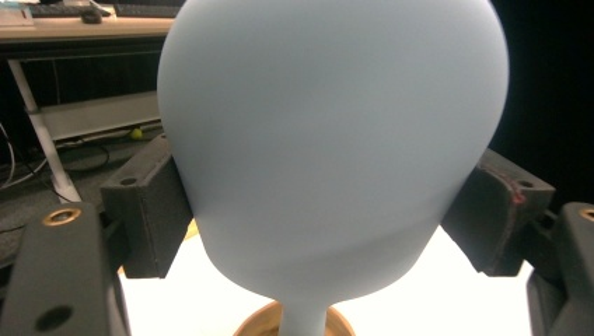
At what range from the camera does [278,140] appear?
63 mm

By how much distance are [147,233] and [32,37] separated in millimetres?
987

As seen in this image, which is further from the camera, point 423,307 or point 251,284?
point 423,307

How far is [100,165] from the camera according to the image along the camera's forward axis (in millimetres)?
1566

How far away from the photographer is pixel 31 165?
4.816 ft

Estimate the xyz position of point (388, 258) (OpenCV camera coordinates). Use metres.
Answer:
(0.025, 0.025, 0.085)

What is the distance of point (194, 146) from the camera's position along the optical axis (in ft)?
0.23

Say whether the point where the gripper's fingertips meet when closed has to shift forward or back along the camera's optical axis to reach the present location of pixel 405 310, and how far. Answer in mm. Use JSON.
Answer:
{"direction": "forward", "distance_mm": 173}

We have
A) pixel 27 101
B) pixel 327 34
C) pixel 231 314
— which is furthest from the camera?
pixel 27 101

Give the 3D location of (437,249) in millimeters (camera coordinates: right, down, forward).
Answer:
(162, 94, 349)

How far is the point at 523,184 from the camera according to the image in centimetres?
7.4

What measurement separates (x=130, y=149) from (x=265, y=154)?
1.92m

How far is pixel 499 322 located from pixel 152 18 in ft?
4.34

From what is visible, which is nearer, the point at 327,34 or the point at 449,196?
the point at 327,34

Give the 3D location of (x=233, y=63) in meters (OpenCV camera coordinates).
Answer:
(-0.012, -0.020, 0.059)

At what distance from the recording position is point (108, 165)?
5.161ft

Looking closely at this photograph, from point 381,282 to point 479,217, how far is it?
3.4cm

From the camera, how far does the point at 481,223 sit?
0.08 metres

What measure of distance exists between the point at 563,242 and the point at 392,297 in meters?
0.26

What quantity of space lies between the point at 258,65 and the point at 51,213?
5.9 centimetres

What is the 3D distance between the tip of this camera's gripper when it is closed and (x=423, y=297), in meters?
0.26

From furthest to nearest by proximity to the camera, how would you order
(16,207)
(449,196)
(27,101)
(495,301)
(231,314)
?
1. (16,207)
2. (27,101)
3. (495,301)
4. (231,314)
5. (449,196)

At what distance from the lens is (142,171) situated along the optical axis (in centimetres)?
7.8

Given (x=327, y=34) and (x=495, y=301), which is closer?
(x=327, y=34)

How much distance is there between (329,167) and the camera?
0.07 metres

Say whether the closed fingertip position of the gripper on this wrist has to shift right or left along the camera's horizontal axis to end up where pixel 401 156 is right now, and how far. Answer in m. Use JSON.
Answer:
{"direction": "right", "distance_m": 0.018}

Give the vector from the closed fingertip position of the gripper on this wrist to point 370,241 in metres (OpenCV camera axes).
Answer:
(0.014, 0.023, -0.030)
